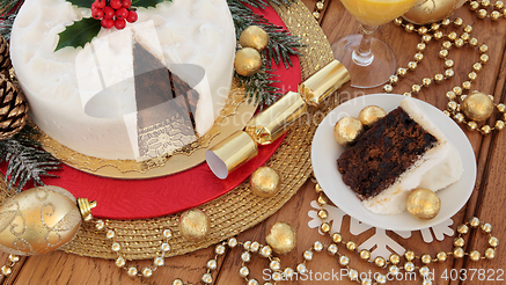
<question>Is the white snowflake plate at pixel [347, 195]'s width under 20 centimetres? Reply YES or NO.</question>
<answer>YES</answer>
<question>Could you estimate how far the gold placemat at pixel [217, 210] is from the camera in centimetres?</question>
<answer>63.5</answer>
<question>What distance is the christmas cake at pixel [126, 64] from the camera at in centimetres?</question>
<answer>62.4</answer>
<question>what's the real distance the gold placemat at pixel [217, 210] to the white snowflake plate at pixel [347, 195]
I need it in centimetres.</question>
<answer>11.5</answer>
